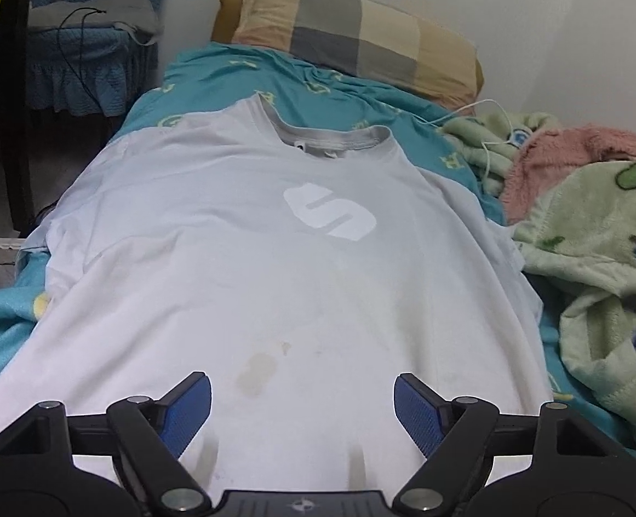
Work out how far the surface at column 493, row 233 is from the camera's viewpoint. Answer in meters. 0.480 meters
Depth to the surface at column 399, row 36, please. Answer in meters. 1.014 meters
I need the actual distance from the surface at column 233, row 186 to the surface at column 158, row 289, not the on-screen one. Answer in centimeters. 16.7 centimeters
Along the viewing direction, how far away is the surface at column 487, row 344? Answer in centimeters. 35.6 centimeters
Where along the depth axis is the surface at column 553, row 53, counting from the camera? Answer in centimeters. 124.1 centimeters
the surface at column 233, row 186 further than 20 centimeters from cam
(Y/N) Y
